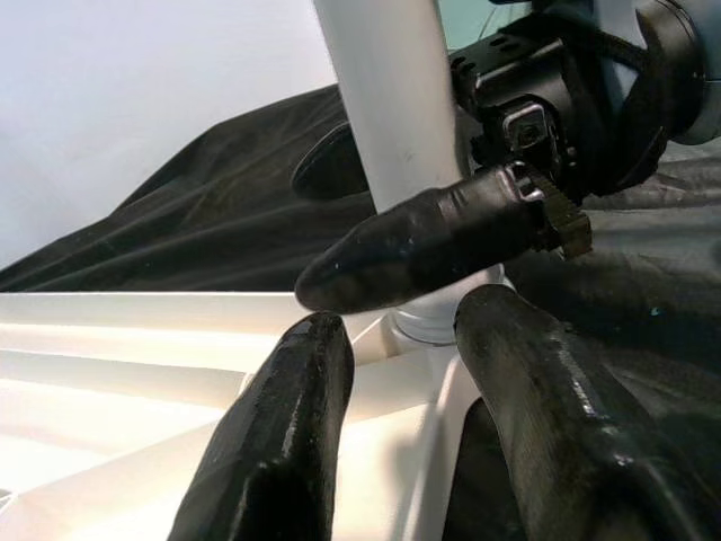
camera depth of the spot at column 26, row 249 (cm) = 47.6
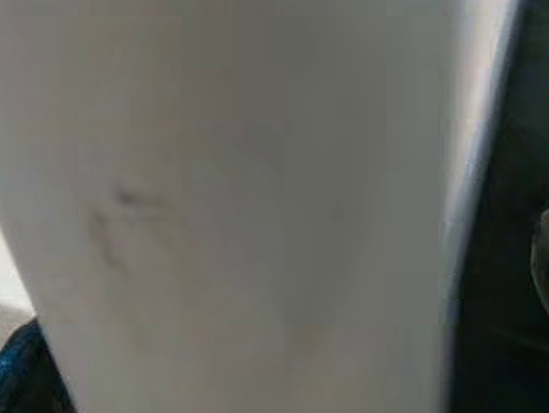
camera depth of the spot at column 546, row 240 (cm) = 9.3
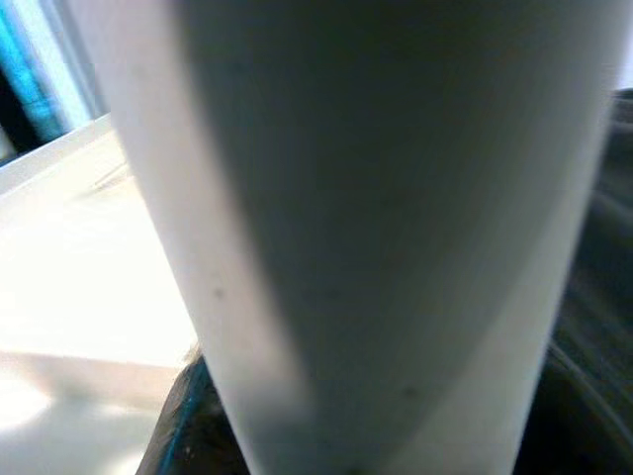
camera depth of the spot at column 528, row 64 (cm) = 4.5
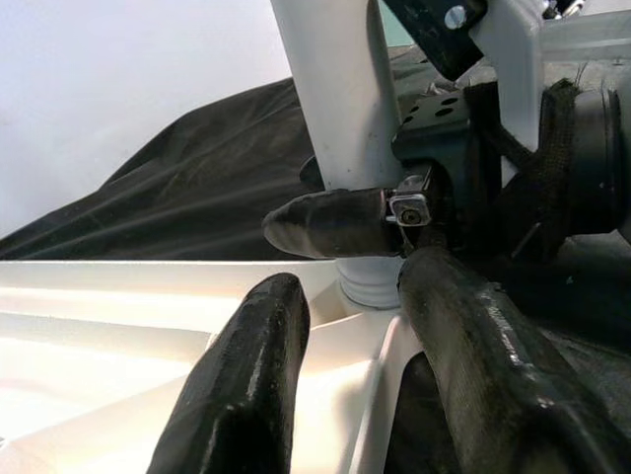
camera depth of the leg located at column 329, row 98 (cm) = 13.4
